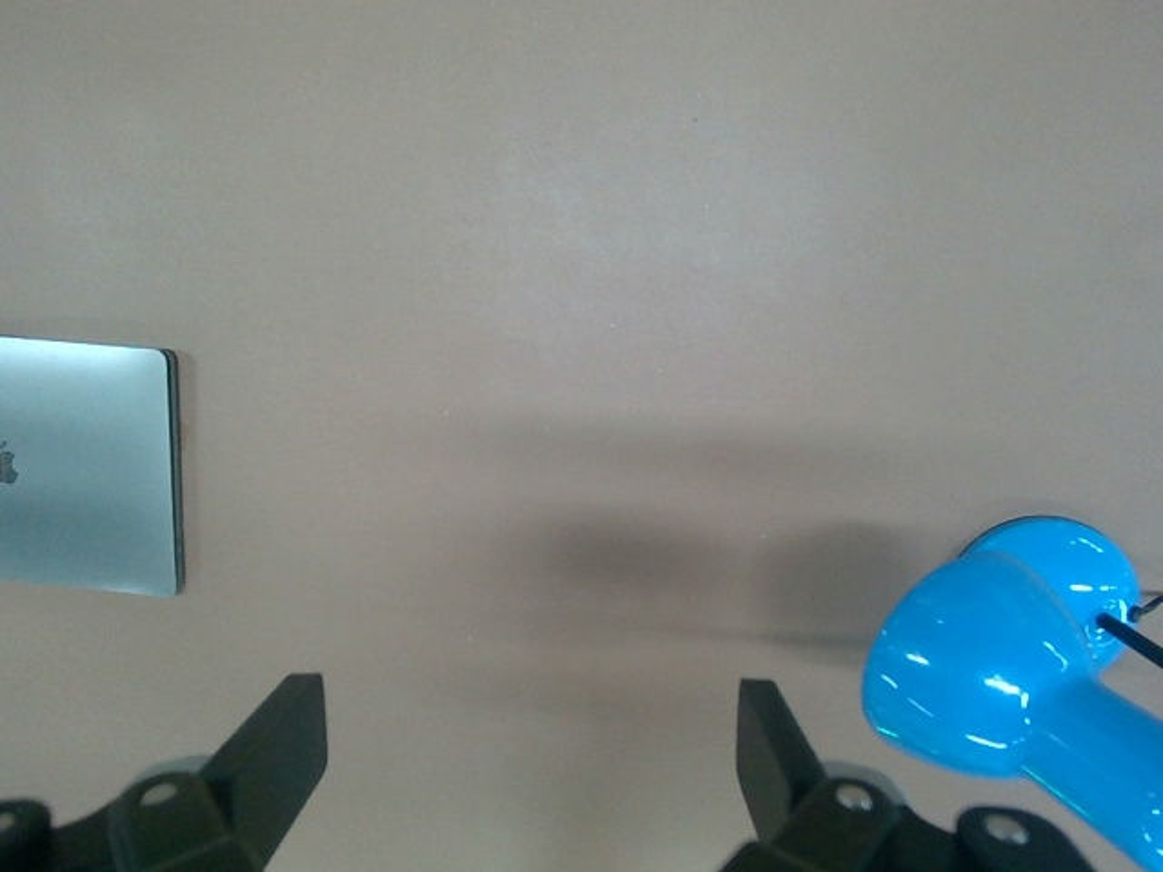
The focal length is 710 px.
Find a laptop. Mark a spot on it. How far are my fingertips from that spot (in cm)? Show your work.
Where the fingertips would meet: pixel (539, 694), depth: about 16.4 cm
Laptop: pixel (91, 464), depth: about 58.2 cm
Forward = object depth - fingertip depth = 58.2 - 16.4 = 41.8 cm
Right of the fingertips: about -40.2 cm
Down from the fingertips: about -3.9 cm
Total distance = sqrt(forward^2 + right^2 + down^2) = sqrt(41.8^2 + (-40.2)^2 + (-3.9)^2) = 58.1 cm
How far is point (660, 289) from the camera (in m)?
0.525
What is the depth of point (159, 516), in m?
0.585
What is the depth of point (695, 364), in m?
0.532
